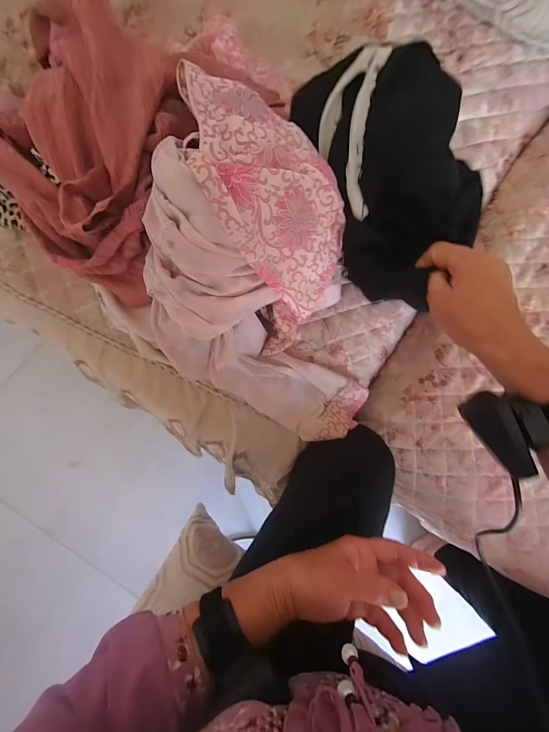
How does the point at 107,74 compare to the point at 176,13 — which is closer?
the point at 107,74

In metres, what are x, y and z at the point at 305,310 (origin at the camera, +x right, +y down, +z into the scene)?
(0.033, -0.059, 0.317)

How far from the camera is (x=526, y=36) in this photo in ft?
1.461

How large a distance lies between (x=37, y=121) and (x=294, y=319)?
27.9 centimetres

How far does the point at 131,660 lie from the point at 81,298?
0.366 m

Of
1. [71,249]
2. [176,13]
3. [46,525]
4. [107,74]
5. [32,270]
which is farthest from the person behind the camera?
[46,525]

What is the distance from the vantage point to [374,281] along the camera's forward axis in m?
0.321

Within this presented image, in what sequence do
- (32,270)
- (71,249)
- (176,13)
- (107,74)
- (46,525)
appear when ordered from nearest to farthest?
(107,74), (71,249), (32,270), (176,13), (46,525)

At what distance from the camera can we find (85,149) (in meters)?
0.247

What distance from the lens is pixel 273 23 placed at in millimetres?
415

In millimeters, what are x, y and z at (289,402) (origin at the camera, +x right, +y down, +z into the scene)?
(18, 46, 371)

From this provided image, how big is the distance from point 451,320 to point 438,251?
0.068m

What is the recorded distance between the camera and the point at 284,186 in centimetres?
24.1

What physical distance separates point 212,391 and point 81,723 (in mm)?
281

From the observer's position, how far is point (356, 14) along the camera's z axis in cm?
42.8

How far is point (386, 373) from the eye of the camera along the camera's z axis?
42.1 centimetres

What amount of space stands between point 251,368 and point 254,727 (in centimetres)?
27.5

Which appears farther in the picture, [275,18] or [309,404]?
[275,18]

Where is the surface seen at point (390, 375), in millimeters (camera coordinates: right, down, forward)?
(162, 13, 415)

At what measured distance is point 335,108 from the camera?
12.13 inches

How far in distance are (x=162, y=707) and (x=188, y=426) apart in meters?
0.242

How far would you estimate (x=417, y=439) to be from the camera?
1.284ft

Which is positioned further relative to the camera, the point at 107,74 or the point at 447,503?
the point at 447,503
